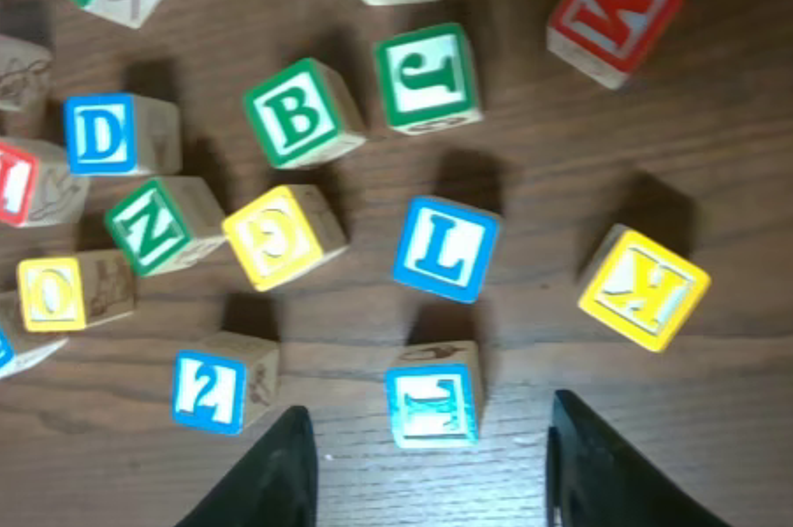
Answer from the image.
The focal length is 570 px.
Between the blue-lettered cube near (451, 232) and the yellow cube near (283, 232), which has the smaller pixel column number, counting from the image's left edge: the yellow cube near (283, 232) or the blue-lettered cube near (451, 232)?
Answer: the yellow cube
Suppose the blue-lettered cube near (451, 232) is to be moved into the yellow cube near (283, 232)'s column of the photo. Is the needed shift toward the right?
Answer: no
